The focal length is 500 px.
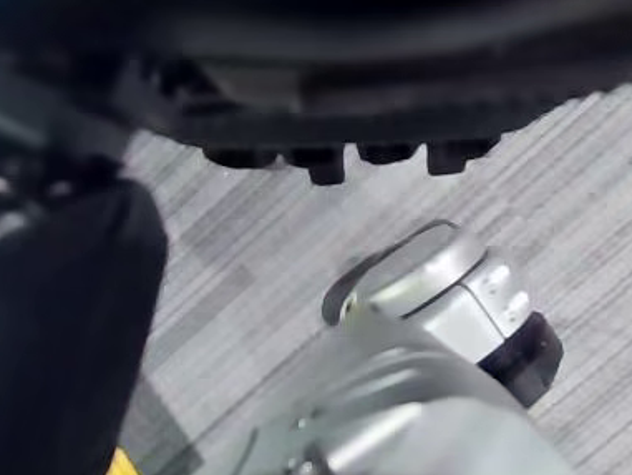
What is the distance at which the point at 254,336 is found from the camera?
2.136 ft

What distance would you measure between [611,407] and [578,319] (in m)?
0.103

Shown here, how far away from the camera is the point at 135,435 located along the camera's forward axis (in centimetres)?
67.1

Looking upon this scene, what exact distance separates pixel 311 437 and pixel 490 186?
535mm

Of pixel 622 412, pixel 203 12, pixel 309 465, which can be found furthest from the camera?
pixel 622 412

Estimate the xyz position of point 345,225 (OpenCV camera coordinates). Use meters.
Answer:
(0.039, -0.013, 0.640)

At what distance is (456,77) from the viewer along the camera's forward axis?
53 millimetres

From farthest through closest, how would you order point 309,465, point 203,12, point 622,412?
1. point 622,412
2. point 309,465
3. point 203,12

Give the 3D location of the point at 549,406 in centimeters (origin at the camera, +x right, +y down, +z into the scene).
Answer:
(26.7, 19.4, 58.3)

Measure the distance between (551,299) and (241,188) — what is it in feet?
1.311

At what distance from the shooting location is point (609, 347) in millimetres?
579

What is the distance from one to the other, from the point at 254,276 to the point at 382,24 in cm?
62.0

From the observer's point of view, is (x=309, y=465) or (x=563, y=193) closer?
(x=309, y=465)

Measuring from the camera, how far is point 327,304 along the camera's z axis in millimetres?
634

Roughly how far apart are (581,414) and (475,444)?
1.772 ft

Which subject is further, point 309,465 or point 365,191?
point 365,191

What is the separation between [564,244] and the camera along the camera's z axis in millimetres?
593

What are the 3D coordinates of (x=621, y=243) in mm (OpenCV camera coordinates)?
(344, 8, 584)

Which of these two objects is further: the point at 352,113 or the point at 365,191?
the point at 365,191

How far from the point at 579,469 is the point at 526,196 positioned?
0.314 meters

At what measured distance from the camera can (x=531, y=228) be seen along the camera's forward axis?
60.0 centimetres

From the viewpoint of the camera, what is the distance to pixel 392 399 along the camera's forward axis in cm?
14.8

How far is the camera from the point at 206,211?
0.673 meters
